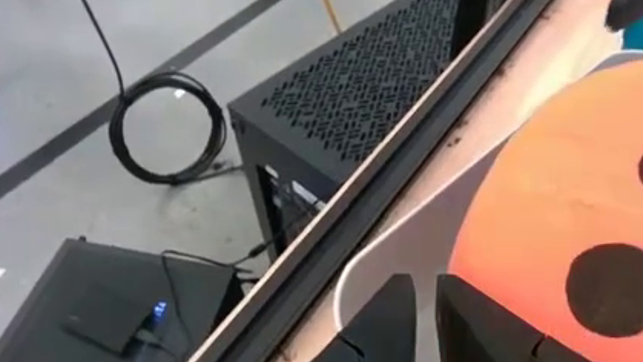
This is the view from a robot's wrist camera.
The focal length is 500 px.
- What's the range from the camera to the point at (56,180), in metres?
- 1.62 m
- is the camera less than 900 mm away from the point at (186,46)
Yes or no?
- No
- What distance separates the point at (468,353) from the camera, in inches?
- 3 in
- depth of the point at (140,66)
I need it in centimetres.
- 189 cm
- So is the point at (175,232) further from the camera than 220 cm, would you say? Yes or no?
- No
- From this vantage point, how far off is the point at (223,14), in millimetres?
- 2090 mm
